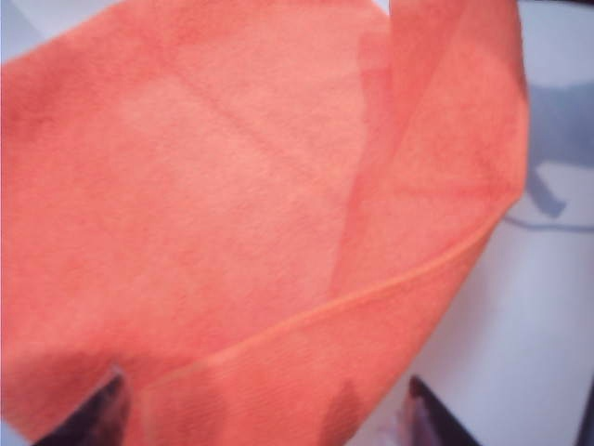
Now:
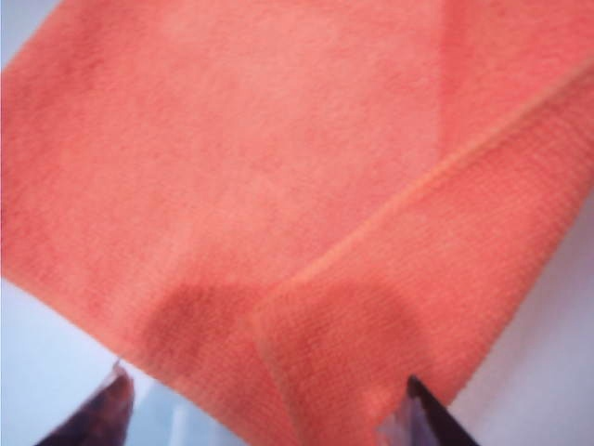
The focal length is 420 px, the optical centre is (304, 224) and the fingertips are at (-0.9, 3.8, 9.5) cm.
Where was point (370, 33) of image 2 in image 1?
[294, 178]
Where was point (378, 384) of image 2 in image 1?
out of view
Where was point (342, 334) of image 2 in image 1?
[221, 426]
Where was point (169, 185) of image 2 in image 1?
[88, 253]
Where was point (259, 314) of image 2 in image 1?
[150, 393]
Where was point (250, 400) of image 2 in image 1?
out of view
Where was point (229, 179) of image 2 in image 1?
[148, 262]
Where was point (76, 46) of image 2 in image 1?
[30, 98]
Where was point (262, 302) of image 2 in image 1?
[154, 384]
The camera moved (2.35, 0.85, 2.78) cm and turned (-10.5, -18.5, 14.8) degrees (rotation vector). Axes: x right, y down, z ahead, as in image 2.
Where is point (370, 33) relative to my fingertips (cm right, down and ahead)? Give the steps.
Same point in image 1: (294, 178)
Lens distortion: small
Corrected for the turn = (294, 178) rotated by (10.5, 18.5, -14.8) degrees = (411, 80)
Parallax in y = 80 - 33 = 47 px
Pixels from centre = 80 - 224 = -144 px
Depth = (focal length * move down - pixels from centre * move ahead) / parallax = (420 * 0.85 - (-144) * 2.78) / 47 = (357 - (-400.32)) / 47 = 757.32 / 47 = 16.1 cm
Right of the camera = (x - centre x) * depth / focal length = (370 - 304) * 16.1 / 420 = 2.5 cm
Down from the camera = (y - centre y) * depth / focal length = (33 - 224) * 16.1 / 420 = -7.3 cm
From the fingertips = (right, down, depth) - fingertips = (2.5, -7.3, 16.1) - (-0.9, 3.8, 9.5) = (3.4, -11.1, 6.6) cm
Between the fingers? no
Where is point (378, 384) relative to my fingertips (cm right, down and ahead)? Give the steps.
Same point in image 1: out of view, so can't triangulate
Depth by eye ≈ 12.7 cm
Right of the camera = (x - centre x) * depth / focal length = (378 - 304) * 12.7 / 420 = 2.2 cm
Down from the camera = (y - centre y) * depth / focal length = (384 - 224) * 12.7 / 420 = 4.8 cm
From the fingertips = (right, down, depth) - fingertips = (2.2, 4.8, 12.7) - (-0.9, 3.8, 9.5) = (3.1, 1.0, 3.2) cm
Between the fingers? no
